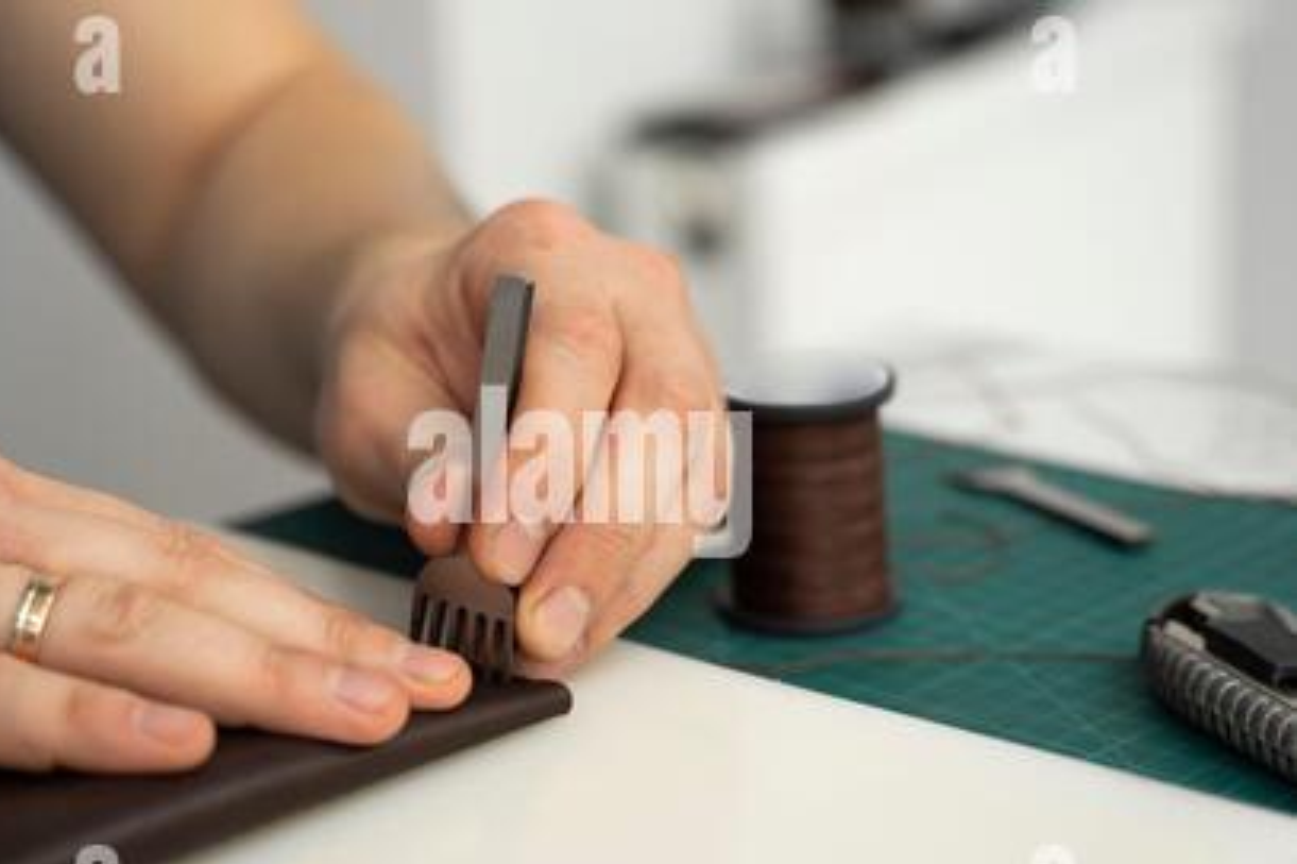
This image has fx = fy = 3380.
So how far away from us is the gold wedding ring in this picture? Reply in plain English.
Seen from the camera, the gold wedding ring lies at a depth of 0.768 m.
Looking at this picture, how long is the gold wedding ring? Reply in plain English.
Taking its longest dimension, the gold wedding ring measures about 0.019 m.
